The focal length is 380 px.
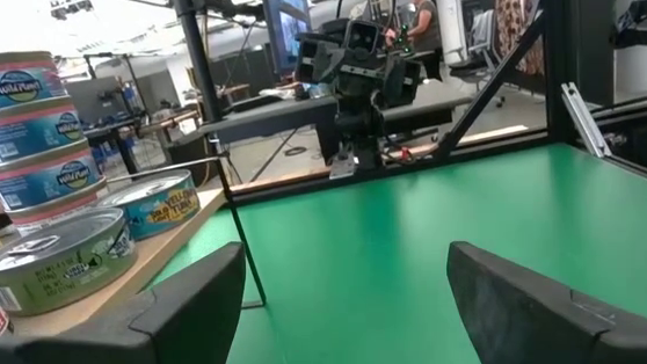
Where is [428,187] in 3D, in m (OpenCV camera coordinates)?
(0.183, 0.009, 0.661)

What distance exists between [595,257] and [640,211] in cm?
11.4

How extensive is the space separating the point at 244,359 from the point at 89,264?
0.193 m

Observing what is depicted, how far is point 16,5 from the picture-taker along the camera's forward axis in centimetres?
413.7

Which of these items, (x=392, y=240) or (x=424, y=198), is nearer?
(x=392, y=240)

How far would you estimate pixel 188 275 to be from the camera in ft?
0.261

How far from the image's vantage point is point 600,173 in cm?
55.2

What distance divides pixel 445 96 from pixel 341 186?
0.557m

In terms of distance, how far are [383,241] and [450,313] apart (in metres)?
0.170

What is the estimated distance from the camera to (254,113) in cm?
120.7

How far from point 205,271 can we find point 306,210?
606mm

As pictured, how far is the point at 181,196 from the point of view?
31.3cm

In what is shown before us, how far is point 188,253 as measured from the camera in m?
0.627

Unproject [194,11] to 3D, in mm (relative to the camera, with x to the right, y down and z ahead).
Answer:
(-381, -504, 1103)

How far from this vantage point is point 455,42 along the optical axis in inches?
197.04

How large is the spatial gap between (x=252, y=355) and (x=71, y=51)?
5.290 meters

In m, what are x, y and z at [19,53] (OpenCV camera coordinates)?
(-0.243, -0.102, 0.293)

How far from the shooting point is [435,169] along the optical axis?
2.391 ft

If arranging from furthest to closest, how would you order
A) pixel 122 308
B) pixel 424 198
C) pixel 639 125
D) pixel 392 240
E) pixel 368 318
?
pixel 639 125 → pixel 424 198 → pixel 392 240 → pixel 368 318 → pixel 122 308

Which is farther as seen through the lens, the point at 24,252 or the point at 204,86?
the point at 204,86

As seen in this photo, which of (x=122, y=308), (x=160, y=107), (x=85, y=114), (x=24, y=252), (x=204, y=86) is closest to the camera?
(x=122, y=308)

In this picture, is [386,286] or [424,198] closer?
[386,286]

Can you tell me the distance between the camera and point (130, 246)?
25.2 centimetres
